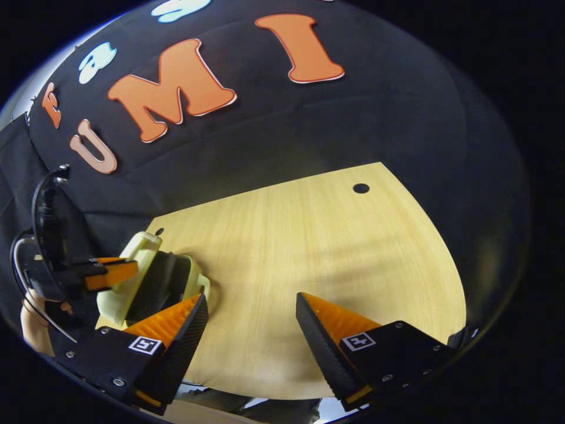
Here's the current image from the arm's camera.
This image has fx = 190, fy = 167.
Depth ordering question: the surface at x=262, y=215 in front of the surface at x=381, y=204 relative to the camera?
No
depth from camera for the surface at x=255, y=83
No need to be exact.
Roughly 40 cm
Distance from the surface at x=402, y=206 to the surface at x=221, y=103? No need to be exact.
Roughly 60 cm
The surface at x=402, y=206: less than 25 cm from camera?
No
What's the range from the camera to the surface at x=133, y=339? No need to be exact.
Roughly 5 cm
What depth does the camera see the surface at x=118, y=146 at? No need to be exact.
Roughly 47 cm
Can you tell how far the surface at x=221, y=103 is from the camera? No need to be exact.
Roughly 44 cm
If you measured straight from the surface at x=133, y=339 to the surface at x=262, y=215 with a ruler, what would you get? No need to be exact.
Roughly 57 cm
